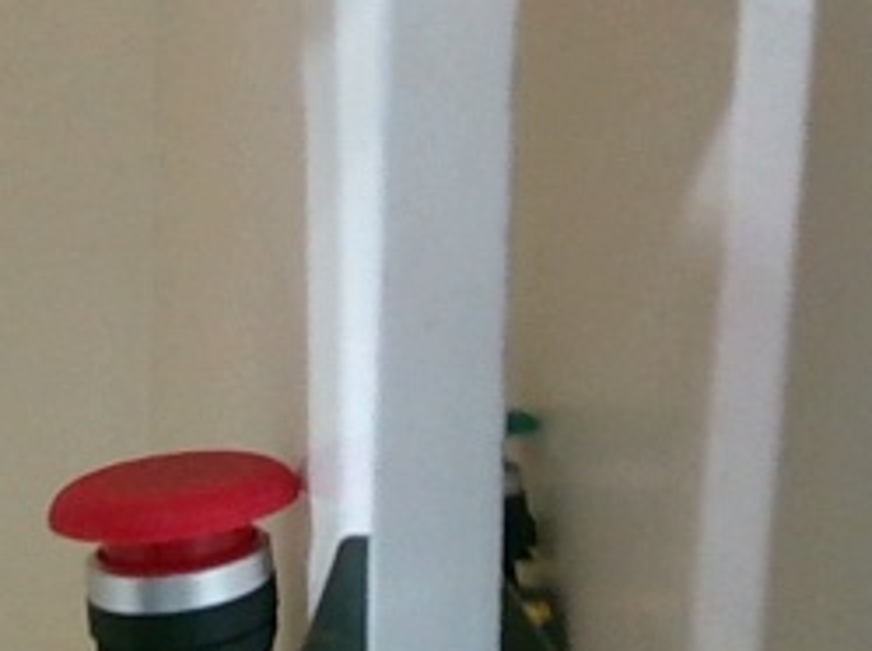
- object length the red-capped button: 1.5in.
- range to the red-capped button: 8.1in.
